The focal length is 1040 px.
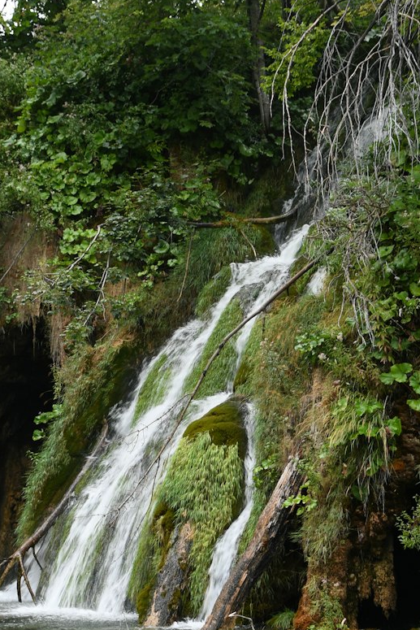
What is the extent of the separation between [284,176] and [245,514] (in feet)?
25.6

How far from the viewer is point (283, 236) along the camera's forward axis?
15216 mm

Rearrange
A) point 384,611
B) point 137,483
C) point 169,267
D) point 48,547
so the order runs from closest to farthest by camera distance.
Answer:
point 384,611 < point 137,483 < point 48,547 < point 169,267

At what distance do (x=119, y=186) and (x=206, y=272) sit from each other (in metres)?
2.22

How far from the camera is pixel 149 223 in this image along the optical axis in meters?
15.2

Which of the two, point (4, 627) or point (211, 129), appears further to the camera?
point (211, 129)

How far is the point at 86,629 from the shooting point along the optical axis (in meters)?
9.31

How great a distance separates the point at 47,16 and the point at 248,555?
14.5 m

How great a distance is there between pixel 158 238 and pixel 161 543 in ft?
20.1

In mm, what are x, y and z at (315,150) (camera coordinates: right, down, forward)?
(918, -1419, 9135)

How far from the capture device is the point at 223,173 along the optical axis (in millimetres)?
16567

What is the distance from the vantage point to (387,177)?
31.2 feet

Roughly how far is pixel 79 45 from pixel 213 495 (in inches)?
382

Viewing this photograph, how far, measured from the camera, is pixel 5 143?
55.0ft

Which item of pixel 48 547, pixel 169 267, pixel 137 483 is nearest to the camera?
pixel 137 483

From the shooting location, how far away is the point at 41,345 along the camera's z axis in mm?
17263

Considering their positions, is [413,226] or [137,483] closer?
[413,226]

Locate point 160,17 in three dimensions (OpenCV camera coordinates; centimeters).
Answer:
(-76, -458, 1646)

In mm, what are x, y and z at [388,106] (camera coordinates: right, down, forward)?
(1595, -1847, 9402)

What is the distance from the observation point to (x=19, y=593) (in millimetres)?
11507

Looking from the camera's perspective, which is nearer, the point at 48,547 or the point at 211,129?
the point at 48,547

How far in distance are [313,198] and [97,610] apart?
688 centimetres

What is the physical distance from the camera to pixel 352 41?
14416 millimetres
